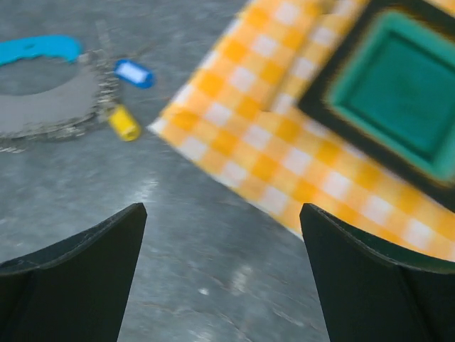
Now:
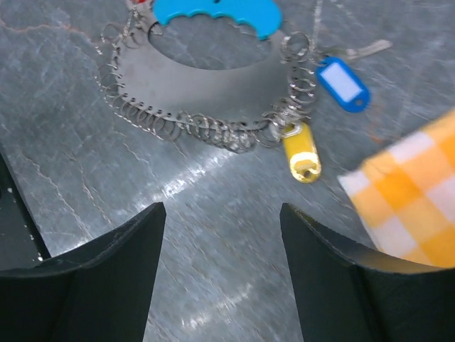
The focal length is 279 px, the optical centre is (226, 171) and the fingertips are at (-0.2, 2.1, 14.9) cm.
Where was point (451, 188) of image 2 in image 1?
[214, 109]
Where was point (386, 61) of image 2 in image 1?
[155, 53]
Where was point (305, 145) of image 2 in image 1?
[125, 118]
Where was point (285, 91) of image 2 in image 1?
[98, 89]
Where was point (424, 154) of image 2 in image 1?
[191, 96]
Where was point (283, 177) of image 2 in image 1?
[117, 143]
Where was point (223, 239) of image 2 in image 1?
[92, 202]
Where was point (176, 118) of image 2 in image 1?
[24, 134]
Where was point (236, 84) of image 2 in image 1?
[62, 96]
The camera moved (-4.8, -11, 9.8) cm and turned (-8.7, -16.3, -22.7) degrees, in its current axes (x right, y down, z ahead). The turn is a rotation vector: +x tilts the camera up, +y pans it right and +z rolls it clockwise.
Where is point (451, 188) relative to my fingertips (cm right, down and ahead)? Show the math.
Match in image 1: (214, 109)
Lens distortion: small
Without the rotation = (214, 109) rotated by (8.7, 16.3, 22.7) degrees = (331, 76)
Parallax in x = 331 - 451 = -120 px
Pixels from centre = 331 - 226 = 105 px
Depth = (focal length * move right - pixels from centre * move ahead) / parallax = (279 * (-4.8) - 105 * 9.8) / (-120) = (-1339.2 - 1029) / (-120) = -2368.2 / (-120) = 19.7 cm
Right of the camera ≈ 16.1 cm
Down from the camera ≈ 1.2 cm
From the fingertips = (right, down, depth) - fingertips = (16.1, 1.2, 19.7) - (-0.2, 2.1, 14.9) = (16.3, -0.9, 4.8) cm
If I closed now, would that point be between the fingertips? no
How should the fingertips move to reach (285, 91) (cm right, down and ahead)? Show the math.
Match in image 1: (98, 89)
Lens distortion: small
Without the rotation = (98, 89) rotated by (8.7, 16.3, 22.7) degrees = (226, 20)
Parallax in y = 20 - 91 = -71 px
Pixels from centre = 20 - 171 = -151 px
Depth = (focal length * move down - pixels from centre * move ahead) / parallax = (279 * (-11) - (-151) * 9.8) / (-71) = (-3069 - (-1479.8)) / (-71) = -1589.2 / (-71) = 22.4 cm
Right of the camera = (x - centre x) * depth / focal length = (285 - 226) * 22.4 / 279 = 4.7 cm
Down from the camera = (y - centre y) * depth / focal length = (91 - 171) * 22.4 / 279 = -6.4 cm
From the fingertips = (right, down, depth) - fingertips = (4.7, -6.4, 22.4) - (-0.2, 2.1, 14.9) = (4.9, -8.5, 7.5) cm
If I closed now, would that point be between the fingertips? no
